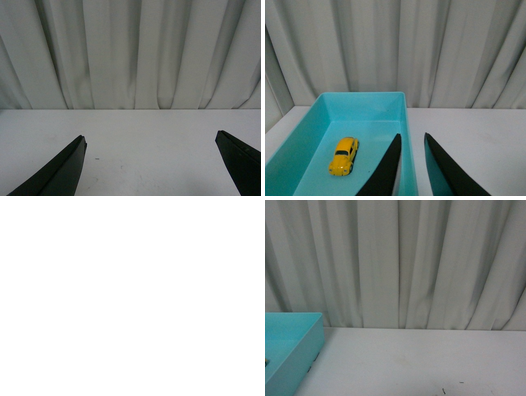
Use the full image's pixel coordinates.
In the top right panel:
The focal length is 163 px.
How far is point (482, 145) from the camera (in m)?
0.45
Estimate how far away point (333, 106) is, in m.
0.49
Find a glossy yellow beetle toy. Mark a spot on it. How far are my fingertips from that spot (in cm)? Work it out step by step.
Where the fingertips would meet: pixel (409, 134), depth ~ 10.2 cm
Glossy yellow beetle toy: pixel (344, 156), depth ~ 36.2 cm
Forward = object depth - fingertip depth = 36.2 - 10.2 = 26.0 cm
Right of the fingertips ~ -12.2 cm
Down from the fingertips ~ 10.3 cm
Distance = sqrt(forward**2 + right**2 + down**2) = sqrt(26.0**2 + (-12.2)**2 + 10.3**2) = 30.5 cm
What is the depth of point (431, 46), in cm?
47.2
